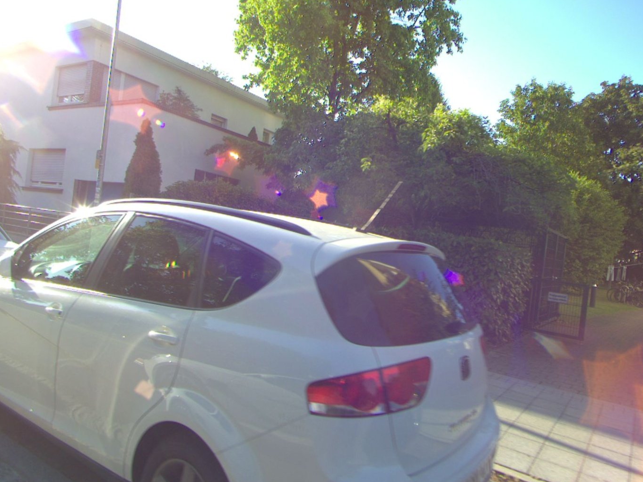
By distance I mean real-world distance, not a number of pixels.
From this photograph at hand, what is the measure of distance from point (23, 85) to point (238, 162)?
9.59m

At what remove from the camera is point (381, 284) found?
1.91 meters

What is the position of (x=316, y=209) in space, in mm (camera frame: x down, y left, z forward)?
(-1057, 144, 16260)

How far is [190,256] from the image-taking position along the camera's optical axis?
222 cm

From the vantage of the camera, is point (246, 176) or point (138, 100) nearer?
point (138, 100)

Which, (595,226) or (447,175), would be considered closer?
(447,175)

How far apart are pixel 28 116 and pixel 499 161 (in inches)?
774

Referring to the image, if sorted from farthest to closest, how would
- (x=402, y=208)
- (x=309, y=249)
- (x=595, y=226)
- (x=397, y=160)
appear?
1. (x=595, y=226)
2. (x=402, y=208)
3. (x=397, y=160)
4. (x=309, y=249)

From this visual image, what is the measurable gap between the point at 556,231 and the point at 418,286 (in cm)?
902

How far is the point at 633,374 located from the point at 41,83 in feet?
71.9

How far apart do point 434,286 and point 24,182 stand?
21906 mm

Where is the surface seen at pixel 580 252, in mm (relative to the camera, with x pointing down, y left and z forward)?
(534, -12591, 21608)

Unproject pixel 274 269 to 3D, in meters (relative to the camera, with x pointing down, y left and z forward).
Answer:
(0.11, 0.19, 1.96)

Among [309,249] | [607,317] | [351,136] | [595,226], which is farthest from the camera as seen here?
[595,226]

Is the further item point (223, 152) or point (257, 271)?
point (223, 152)

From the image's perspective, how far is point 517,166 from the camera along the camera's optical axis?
759 cm

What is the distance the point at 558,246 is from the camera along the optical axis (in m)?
10.2

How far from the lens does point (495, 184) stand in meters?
7.70

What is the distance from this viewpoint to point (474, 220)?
1080cm

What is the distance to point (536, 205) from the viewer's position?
9.10m

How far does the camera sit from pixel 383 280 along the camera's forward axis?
6.30ft

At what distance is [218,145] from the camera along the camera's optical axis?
17.0 meters

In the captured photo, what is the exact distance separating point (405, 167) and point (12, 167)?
15948 mm
